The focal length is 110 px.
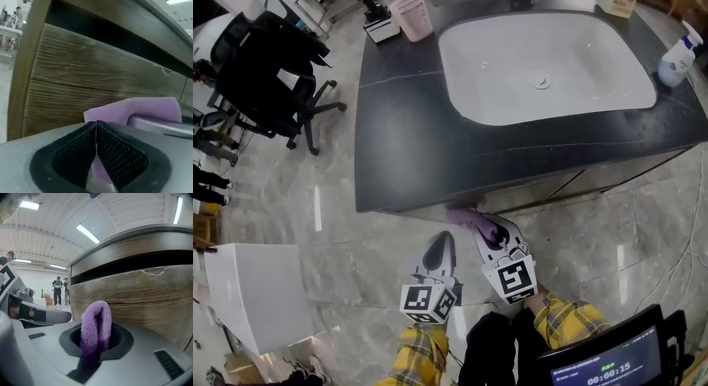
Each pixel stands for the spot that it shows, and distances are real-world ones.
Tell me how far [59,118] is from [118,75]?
9.7cm

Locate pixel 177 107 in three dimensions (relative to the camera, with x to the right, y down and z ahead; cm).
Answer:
(9.9, 1.8, 13.0)

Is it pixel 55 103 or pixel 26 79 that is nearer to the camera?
pixel 26 79

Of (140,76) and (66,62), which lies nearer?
(66,62)

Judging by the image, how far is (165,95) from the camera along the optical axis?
0.800 ft

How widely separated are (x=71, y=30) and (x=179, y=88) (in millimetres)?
300

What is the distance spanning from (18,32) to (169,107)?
2577mm

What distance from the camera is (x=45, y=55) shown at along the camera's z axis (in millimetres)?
107

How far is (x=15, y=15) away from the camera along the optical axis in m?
1.793

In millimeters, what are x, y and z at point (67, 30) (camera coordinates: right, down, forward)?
(-31, -68, 106)

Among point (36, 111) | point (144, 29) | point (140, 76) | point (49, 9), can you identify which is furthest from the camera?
point (140, 76)

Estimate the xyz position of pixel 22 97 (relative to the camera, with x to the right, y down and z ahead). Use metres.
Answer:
(-0.079, 0.004, 0.114)

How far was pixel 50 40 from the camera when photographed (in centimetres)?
10.3

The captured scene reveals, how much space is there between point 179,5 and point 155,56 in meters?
3.874

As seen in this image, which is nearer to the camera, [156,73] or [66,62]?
[66,62]

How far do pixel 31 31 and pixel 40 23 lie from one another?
1.2 cm

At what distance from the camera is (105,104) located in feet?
0.552

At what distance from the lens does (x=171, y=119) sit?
131mm

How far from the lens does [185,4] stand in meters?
2.078

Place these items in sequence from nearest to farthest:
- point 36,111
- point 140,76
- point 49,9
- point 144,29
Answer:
point 49,9, point 36,111, point 144,29, point 140,76

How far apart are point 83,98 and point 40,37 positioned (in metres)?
0.088

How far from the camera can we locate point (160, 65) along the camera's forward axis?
21.0 centimetres

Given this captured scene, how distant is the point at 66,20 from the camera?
10.9 cm
